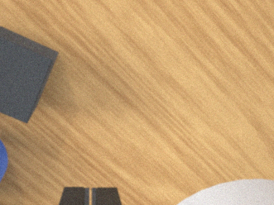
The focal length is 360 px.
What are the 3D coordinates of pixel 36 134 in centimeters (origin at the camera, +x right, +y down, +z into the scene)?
(-4.4, 1.4, 15.2)

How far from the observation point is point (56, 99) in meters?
0.150

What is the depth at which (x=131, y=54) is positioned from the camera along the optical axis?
0.490 feet

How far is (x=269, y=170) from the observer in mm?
170

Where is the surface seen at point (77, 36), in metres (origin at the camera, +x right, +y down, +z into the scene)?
(-0.024, -0.026, 0.145)

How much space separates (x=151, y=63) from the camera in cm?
15.1

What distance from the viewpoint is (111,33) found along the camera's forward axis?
0.480ft

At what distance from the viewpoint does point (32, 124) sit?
151 mm

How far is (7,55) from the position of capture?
119 mm

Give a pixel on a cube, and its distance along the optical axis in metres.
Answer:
[8, 73], 0.120 metres

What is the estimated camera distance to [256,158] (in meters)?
0.168
